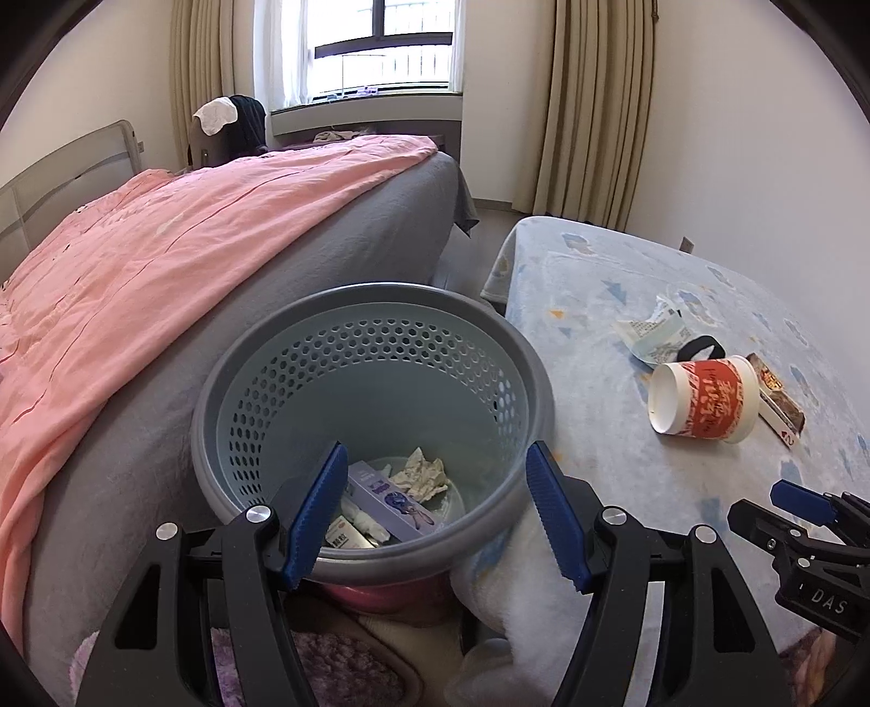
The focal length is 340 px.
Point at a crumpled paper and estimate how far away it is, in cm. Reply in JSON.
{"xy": [421, 473], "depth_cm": 42.3}
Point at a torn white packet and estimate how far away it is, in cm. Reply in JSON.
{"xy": [650, 332], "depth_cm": 26.5}
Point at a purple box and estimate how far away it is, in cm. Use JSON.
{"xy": [389, 502], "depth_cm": 37.4}
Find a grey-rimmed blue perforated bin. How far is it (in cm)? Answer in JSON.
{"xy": [376, 327], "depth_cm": 34.1}
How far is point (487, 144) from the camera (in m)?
1.644
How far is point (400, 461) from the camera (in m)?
0.453
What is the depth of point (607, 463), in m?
0.201
